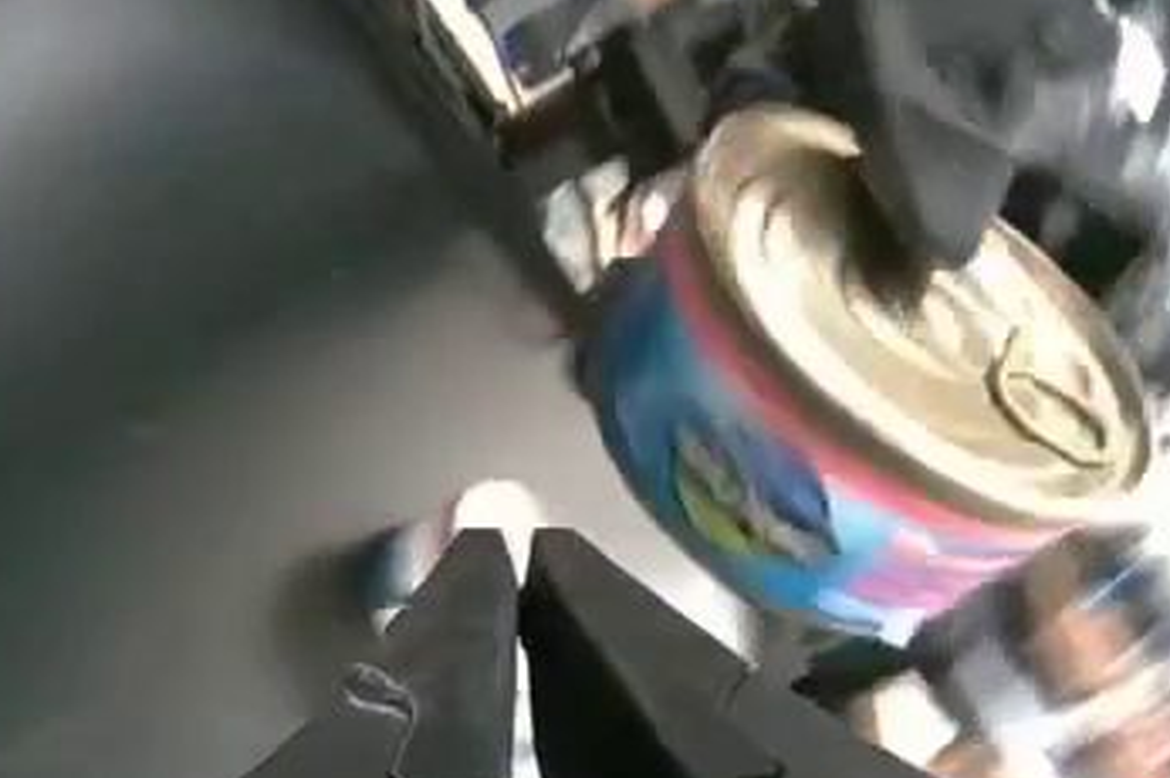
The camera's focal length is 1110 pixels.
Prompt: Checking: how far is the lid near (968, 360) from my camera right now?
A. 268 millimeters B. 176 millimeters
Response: B. 176 millimeters

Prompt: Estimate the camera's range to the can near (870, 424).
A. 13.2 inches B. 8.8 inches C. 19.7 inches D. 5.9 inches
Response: D. 5.9 inches

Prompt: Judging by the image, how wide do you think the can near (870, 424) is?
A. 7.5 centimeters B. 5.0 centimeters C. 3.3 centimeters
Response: A. 7.5 centimeters

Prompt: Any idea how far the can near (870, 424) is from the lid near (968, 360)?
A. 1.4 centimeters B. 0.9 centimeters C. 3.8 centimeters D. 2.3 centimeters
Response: C. 3.8 centimeters

